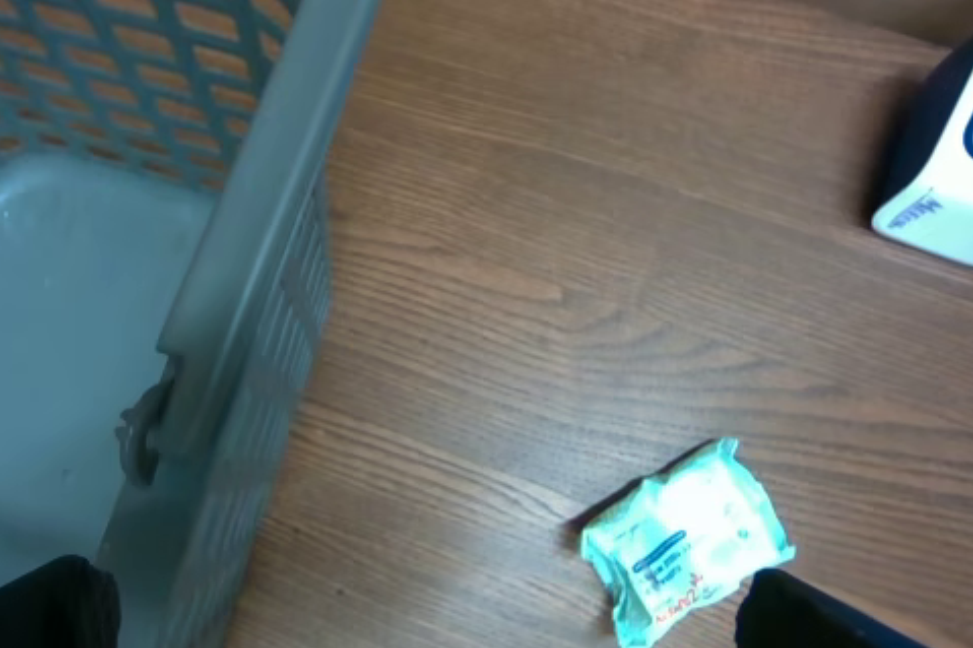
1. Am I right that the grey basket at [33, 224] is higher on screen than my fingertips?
yes
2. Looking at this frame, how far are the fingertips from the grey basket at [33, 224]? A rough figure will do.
40 centimeters
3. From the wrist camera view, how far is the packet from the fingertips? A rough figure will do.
32 centimeters
